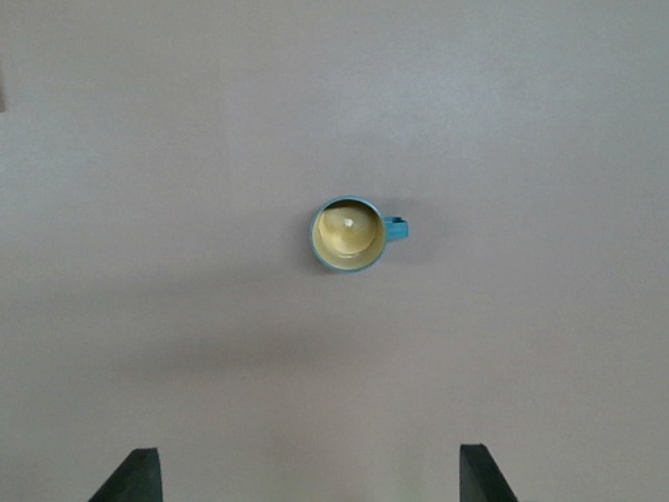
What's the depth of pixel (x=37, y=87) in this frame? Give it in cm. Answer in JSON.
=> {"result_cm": 62.5}
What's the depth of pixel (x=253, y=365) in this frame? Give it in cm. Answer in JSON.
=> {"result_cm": 66.7}
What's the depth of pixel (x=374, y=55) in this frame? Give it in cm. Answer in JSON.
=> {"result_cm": 60.1}
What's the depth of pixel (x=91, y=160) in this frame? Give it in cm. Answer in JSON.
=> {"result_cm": 63.6}
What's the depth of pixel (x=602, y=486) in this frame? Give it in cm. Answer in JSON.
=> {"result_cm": 67.2}
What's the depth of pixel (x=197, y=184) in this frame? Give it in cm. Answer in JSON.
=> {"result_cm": 63.5}
